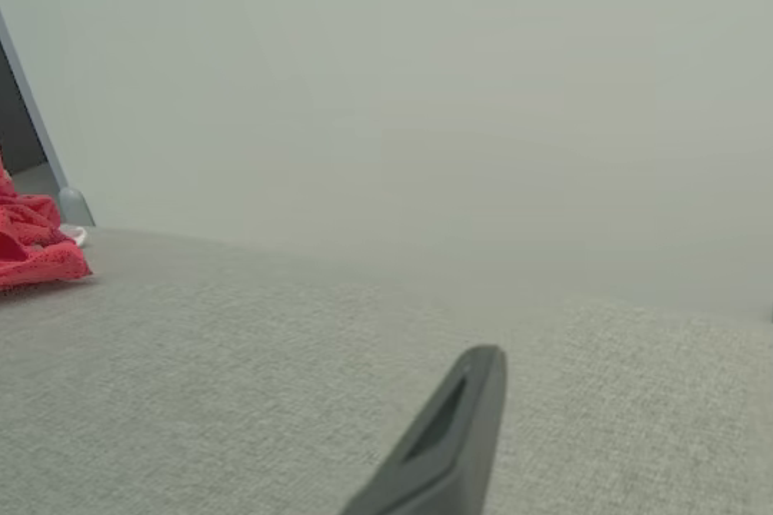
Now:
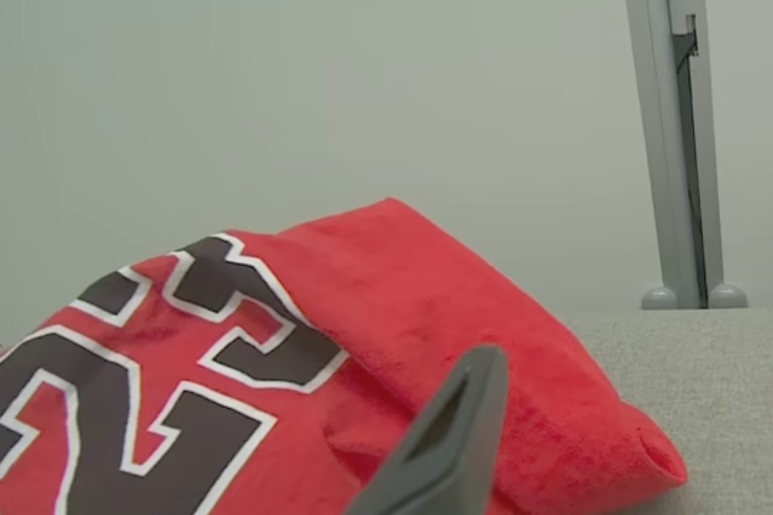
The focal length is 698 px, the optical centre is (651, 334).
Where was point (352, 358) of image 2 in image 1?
moved
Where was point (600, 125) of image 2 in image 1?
[772, 81]
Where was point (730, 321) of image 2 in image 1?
out of view
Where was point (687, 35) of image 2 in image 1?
out of view
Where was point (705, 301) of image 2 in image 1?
out of view
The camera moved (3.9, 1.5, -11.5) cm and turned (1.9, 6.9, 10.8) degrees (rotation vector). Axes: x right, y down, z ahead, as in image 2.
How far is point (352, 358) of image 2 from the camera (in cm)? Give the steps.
Match in image 1: it moved, so can't triangulate
Depth by eye ≈ 20.8 cm
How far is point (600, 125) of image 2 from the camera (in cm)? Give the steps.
Match in image 1: (772, 81)
Lens distortion: small
Corrected for the turn = (772, 81) rotated by (-1.9, -6.9, -10.8) degrees = (640, 99)
Shift in x = 640 - 600 = 40 px
Pixels from centre = 640 - 651 = -11 px
Depth = (focal length × move right - pixels from centre × move ahead) / shift = (698 × 3.9 - (-11) × (-11.5)) / 40 = (2722.2 - 126.5) / 40 = 2595.7 / 40 = 64.9 cm
